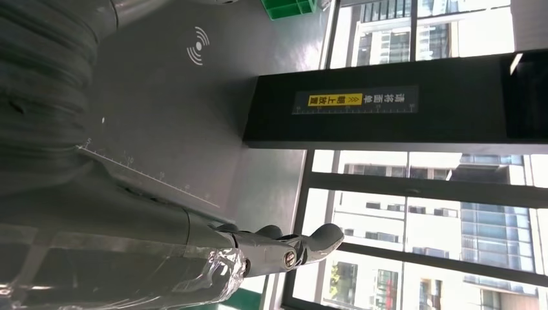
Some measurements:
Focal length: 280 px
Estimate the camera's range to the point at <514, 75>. 382 mm
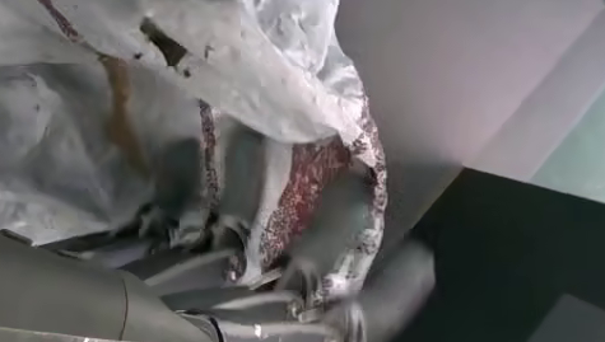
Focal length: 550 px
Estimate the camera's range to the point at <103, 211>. 208 mm
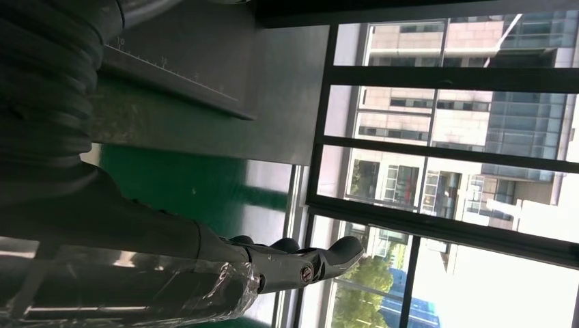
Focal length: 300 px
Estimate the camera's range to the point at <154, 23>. 290 mm
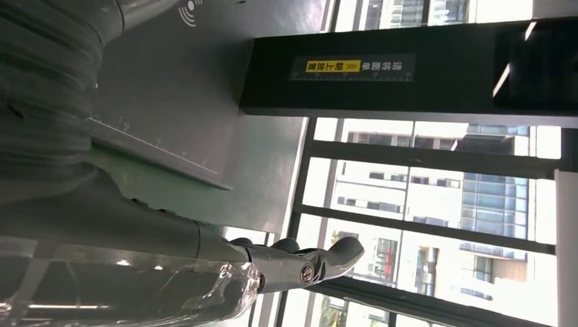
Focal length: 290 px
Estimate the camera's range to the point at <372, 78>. 467 mm
